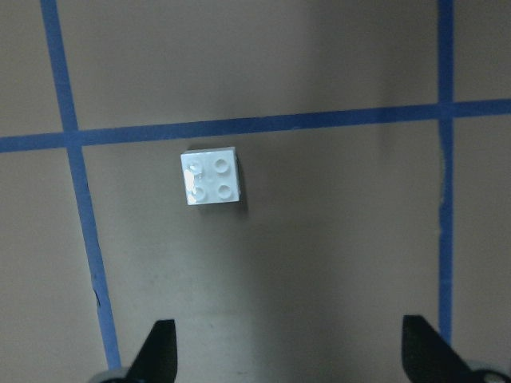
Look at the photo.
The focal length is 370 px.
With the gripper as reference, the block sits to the left.
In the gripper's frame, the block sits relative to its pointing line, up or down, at 0.064 m up.
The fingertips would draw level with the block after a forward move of 0.083 m.
